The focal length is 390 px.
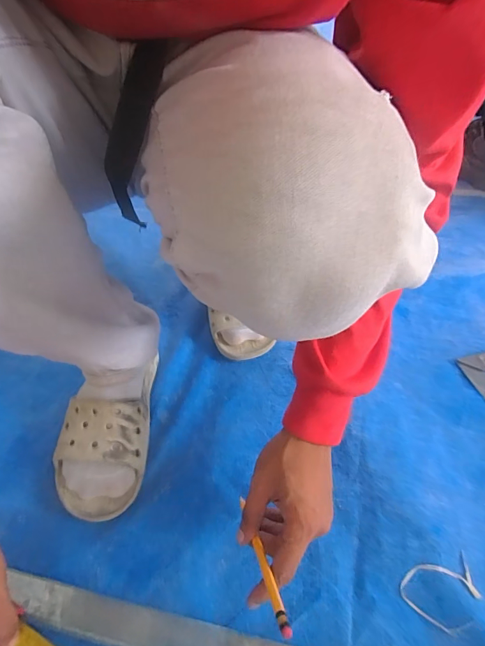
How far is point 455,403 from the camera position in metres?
0.520

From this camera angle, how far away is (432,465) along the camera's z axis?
1.458ft

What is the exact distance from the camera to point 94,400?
18.28 inches

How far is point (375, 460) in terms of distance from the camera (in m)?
0.459

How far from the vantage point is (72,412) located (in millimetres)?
484

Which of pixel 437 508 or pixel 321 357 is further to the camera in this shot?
pixel 437 508

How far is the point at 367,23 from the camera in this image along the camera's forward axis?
227 millimetres

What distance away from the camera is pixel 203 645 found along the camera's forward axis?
1.105 feet

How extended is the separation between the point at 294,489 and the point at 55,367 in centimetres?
42.8

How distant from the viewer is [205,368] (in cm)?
57.7

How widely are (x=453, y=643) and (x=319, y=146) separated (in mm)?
432

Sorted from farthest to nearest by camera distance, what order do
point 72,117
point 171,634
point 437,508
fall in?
point 437,508, point 171,634, point 72,117

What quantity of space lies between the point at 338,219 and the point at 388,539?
377mm

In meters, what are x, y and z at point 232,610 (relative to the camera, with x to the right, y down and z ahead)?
(-0.010, 0.283, 0.371)

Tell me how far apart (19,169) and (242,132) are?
0.457ft

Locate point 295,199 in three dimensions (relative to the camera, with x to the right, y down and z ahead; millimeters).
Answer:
(20, -47, 152)

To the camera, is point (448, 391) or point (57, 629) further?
point (448, 391)

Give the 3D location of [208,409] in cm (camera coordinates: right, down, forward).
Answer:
(-4.6, 12.0, 52.8)

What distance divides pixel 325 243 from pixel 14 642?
0.425 metres

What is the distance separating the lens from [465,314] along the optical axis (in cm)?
63.5

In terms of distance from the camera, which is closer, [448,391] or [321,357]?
[321,357]

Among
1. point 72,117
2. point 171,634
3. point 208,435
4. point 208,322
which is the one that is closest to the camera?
point 72,117

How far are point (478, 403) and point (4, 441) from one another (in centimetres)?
62.4
